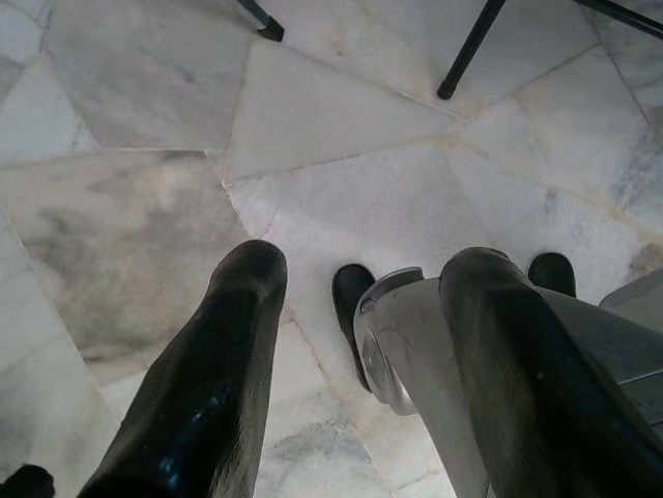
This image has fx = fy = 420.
- At what distance from the camera does the point at (452, 226) appear?
- 0.606 m.
- How far does the point at (119, 231) lie from the point of view of this shot?
- 0.598 m.
- Measure how far the point at (600, 229) and the marble floor at (135, 208) are from each other.
- 0.684 m.
- What's the camera depth reading for the point at (600, 229)?
- 0.608 m.
